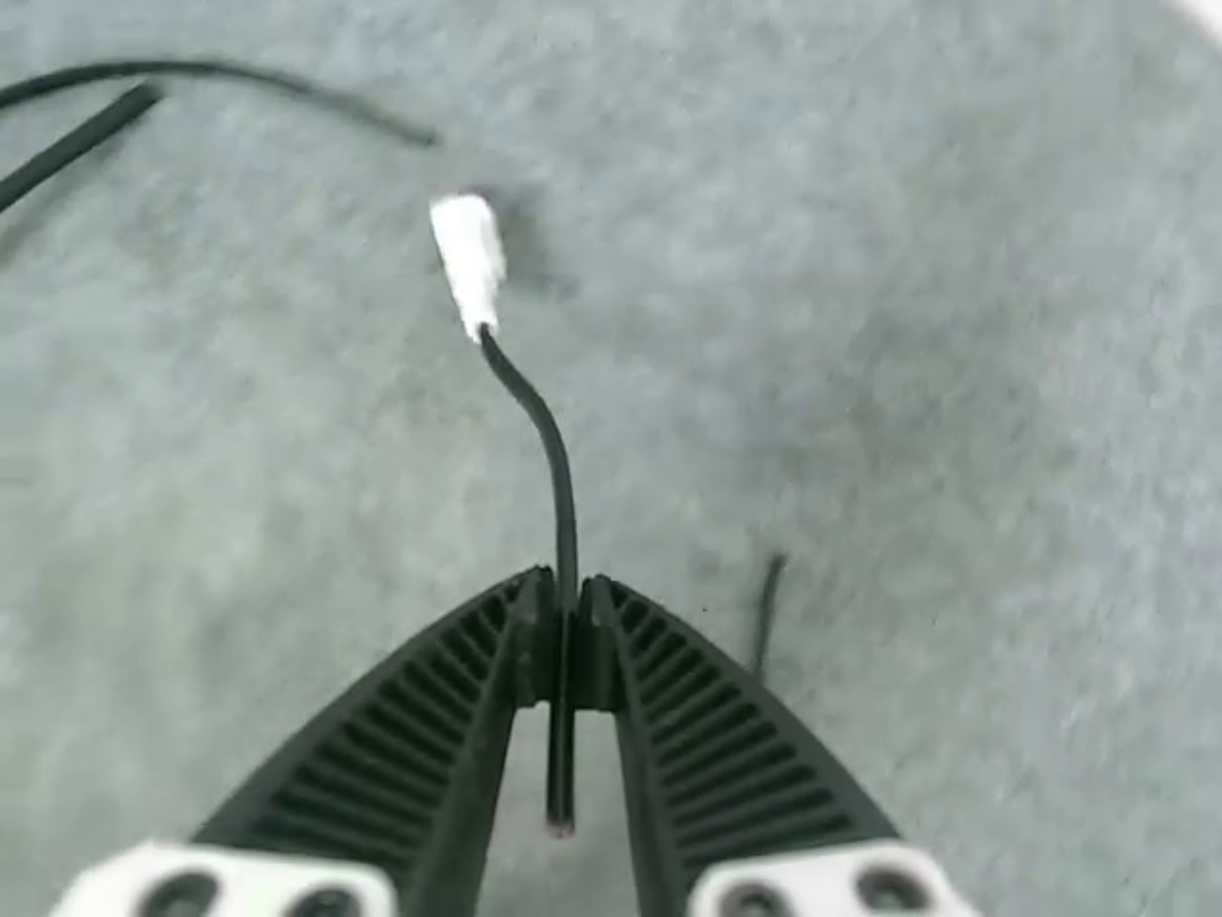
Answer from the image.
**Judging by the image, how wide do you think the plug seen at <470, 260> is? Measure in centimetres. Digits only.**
1.8

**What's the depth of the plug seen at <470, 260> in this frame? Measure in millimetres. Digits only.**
224

